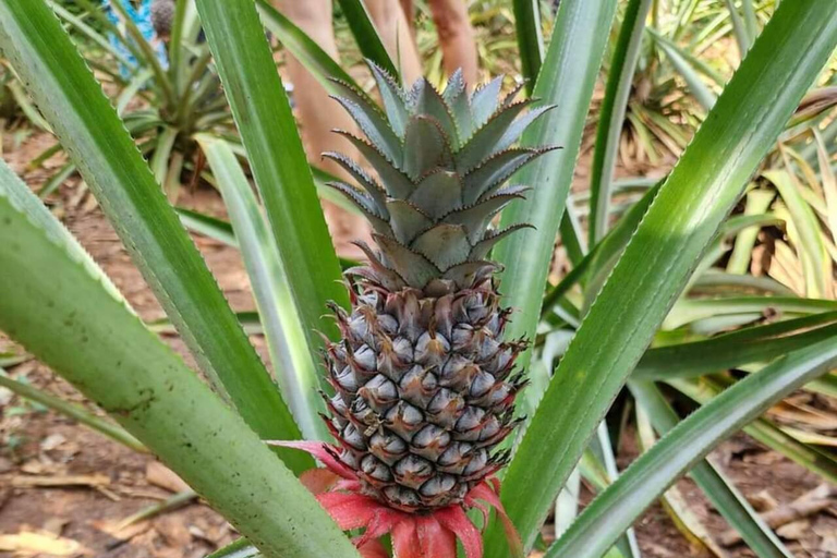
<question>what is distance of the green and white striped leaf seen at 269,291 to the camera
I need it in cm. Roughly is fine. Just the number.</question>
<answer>73</answer>
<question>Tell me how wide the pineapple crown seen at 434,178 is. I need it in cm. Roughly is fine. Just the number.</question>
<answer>12</answer>
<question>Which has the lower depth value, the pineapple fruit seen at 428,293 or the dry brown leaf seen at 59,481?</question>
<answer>pineapple fruit</answer>
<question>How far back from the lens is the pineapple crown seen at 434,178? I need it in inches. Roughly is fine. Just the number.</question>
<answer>22</answer>
